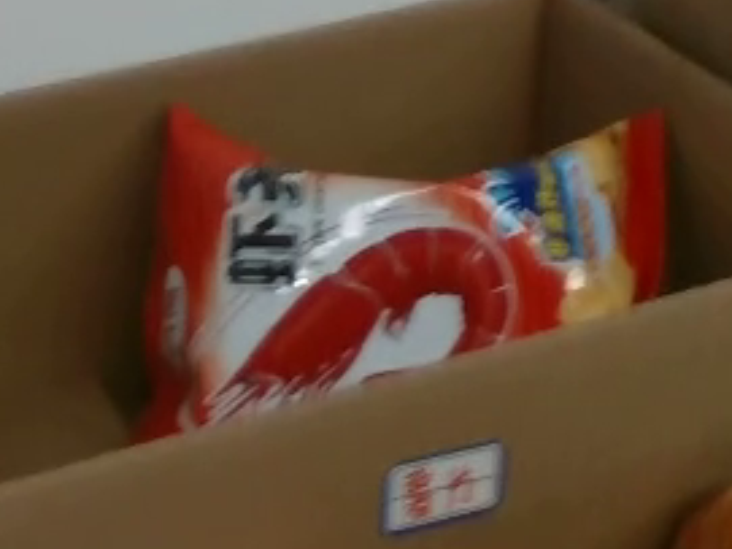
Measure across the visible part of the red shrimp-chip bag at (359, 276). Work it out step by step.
Physical size ≈ 17.4 cm
Edge pixels: (151, 274), (659, 280)
Apparent size = √((659 − 151)² + (280 − 274)²) = 508 px
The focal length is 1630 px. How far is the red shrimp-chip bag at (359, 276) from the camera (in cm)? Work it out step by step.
Depth = focal length × physical size ÷ apparent size = 1630 × 17.4 ÷ 508 = 55.8 cm
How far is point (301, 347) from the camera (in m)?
0.518
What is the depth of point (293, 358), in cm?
51.8
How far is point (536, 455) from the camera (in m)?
0.447
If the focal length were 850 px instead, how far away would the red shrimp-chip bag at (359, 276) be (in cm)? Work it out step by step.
Depth = focal length × physical size ÷ apparent size = 850 × 17.4 ÷ 508 = 29.1 cm
